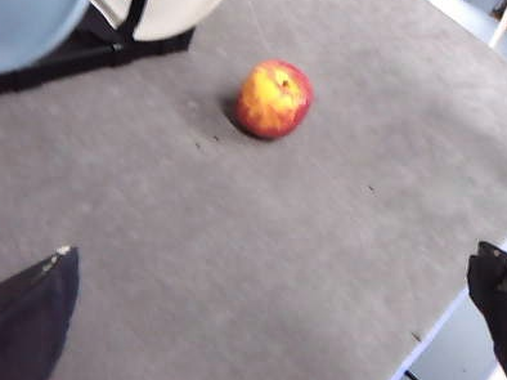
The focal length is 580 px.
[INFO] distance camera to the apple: 54.4 cm.
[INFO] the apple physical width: 6.5 cm.
